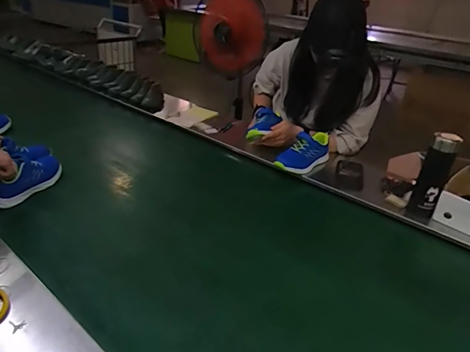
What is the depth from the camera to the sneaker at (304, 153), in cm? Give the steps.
Opposite edges: (275, 158), (328, 158)
Actual size across the view ~ 17.5 cm
Apparent size = 328 - 275 = 53 px
Focal length ~ 380 px
Depth = focal length * actual size / apparent size = 380 * 17.5 / 53 = 125.5 cm
